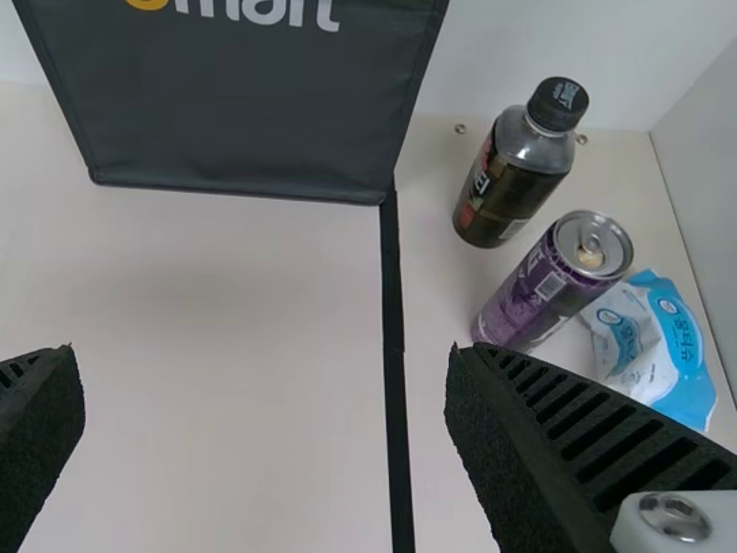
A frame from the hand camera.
The estimated width of the bottle seen at (517, 169) is 7.0 cm.
At its longest, the bottle seen at (517, 169) measures roughly 16.7 cm.
